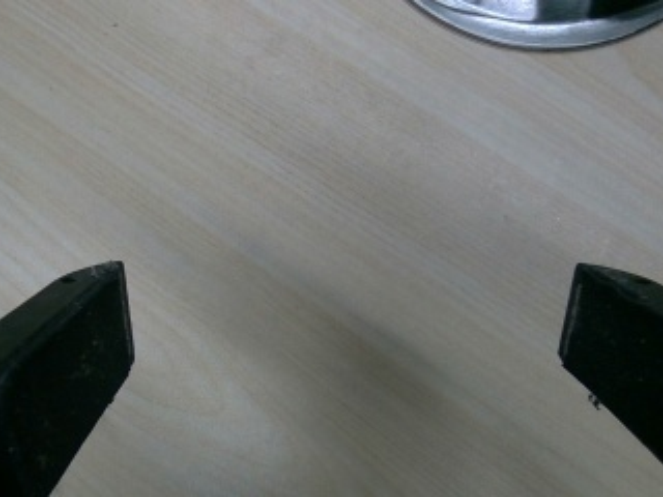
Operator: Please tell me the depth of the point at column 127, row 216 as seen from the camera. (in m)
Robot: About 0.163 meters.
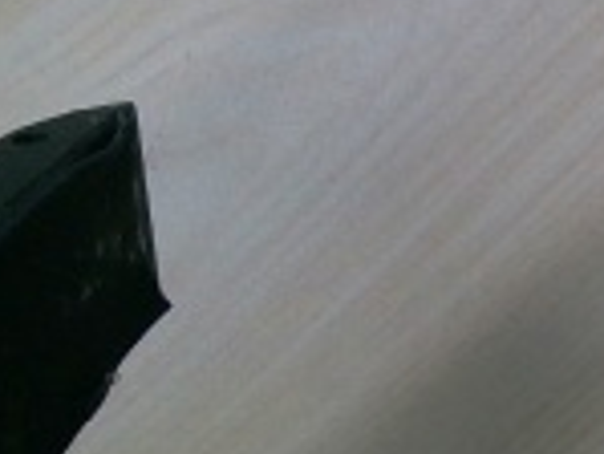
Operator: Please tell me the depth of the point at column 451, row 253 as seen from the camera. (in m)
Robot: About 0.156 meters.
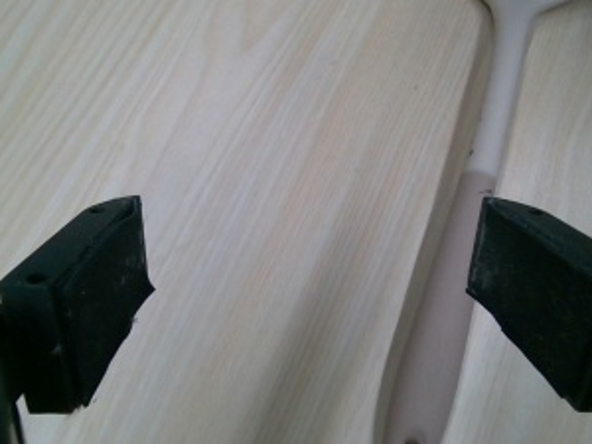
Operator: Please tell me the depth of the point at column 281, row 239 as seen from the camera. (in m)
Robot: About 0.190 meters.
